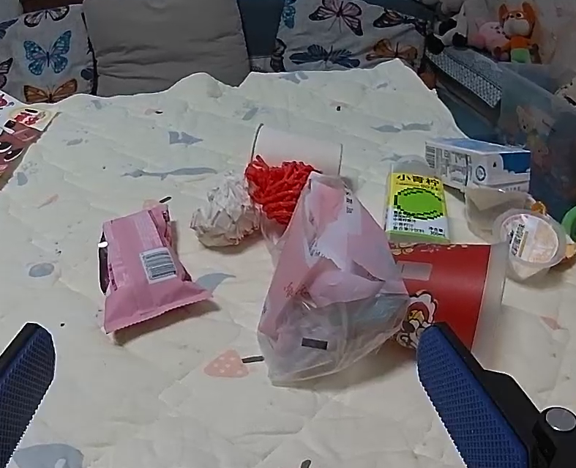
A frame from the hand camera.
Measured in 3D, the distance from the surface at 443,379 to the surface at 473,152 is 337 mm.
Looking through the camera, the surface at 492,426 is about 76 mm away.
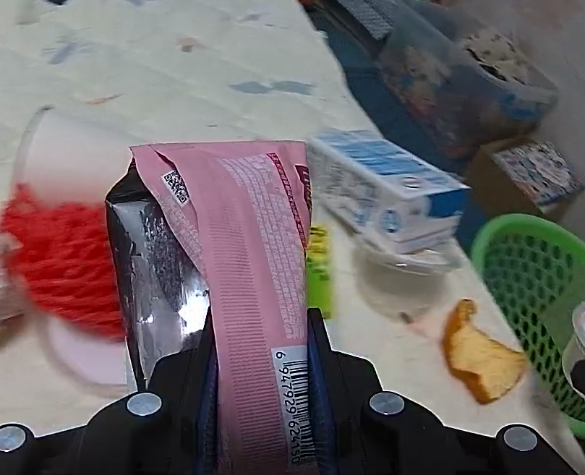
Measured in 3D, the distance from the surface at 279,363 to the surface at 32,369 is 158 mm.
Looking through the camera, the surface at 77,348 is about 205 mm away.
